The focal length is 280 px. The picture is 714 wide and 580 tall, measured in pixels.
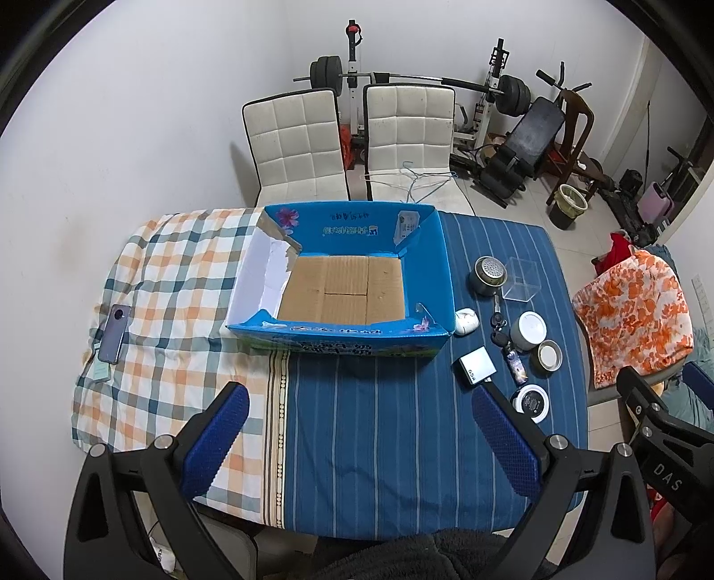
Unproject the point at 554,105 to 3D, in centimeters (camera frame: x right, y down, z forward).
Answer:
(143.2, -145.1, 122.6)

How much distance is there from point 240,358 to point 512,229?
2.312ft

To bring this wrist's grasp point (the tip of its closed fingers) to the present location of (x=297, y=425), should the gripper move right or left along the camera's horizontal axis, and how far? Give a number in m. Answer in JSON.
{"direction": "left", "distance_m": 0.107}

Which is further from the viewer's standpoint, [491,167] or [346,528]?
[491,167]

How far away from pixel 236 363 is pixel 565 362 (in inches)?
26.61

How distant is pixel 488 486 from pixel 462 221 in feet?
1.933

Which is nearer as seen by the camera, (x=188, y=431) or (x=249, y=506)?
(x=188, y=431)

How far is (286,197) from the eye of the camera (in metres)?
1.125

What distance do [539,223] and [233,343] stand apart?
205.3 cm

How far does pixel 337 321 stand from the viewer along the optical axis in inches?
20.38

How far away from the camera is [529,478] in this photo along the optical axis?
61mm

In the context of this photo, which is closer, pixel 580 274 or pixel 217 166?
pixel 217 166

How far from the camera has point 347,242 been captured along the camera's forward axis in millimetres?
560

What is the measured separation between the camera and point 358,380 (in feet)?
1.540

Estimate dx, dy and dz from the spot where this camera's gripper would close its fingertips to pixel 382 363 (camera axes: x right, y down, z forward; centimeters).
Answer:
(4.0, 7.3, 35.1)

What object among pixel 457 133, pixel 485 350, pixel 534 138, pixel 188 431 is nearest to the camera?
pixel 188 431

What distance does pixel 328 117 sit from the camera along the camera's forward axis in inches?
37.38

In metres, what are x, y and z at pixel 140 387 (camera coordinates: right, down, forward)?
(-0.482, 0.186, 0.439)

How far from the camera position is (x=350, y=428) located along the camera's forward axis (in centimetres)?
43.0

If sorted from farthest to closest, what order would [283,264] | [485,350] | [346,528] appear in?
[283,264] > [485,350] > [346,528]

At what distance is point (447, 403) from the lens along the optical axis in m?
0.445

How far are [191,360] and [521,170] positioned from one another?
202.0 cm

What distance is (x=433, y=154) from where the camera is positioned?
1.117m

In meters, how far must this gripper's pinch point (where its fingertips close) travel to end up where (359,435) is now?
0.349

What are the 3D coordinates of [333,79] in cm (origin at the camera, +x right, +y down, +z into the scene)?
(-17.7, -146.9, 135.2)

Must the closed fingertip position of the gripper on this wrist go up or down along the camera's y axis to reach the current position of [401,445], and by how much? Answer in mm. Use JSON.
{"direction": "down", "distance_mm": 204}

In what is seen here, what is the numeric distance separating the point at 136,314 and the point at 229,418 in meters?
0.640
